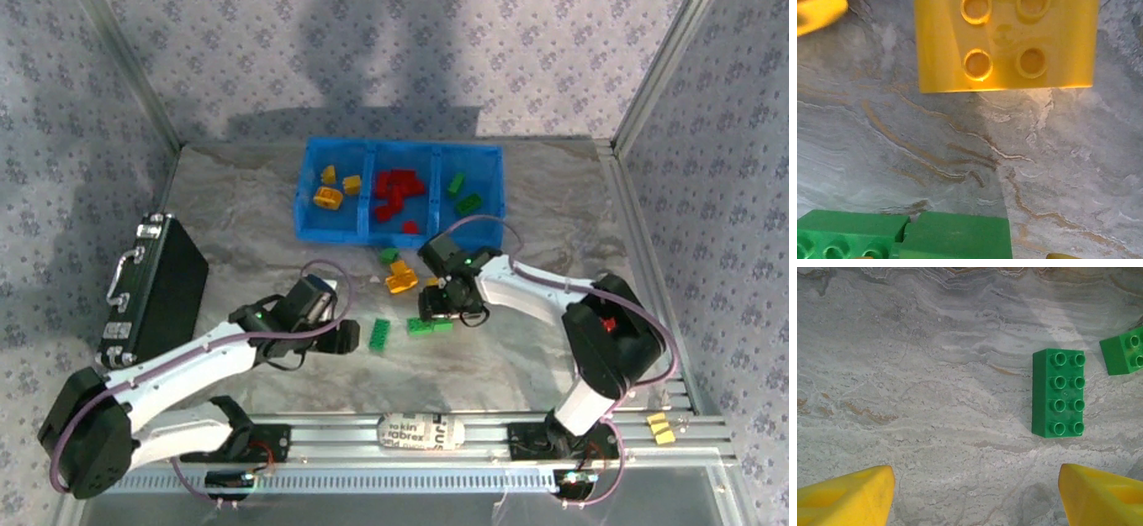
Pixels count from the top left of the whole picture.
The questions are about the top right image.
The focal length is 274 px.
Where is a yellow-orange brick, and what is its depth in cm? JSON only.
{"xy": [1006, 43], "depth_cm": 8.1}
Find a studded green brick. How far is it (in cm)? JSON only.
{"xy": [838, 242], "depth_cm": 10.7}
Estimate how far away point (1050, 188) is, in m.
0.112
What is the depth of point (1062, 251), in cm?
11.8
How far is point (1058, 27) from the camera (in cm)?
7.9
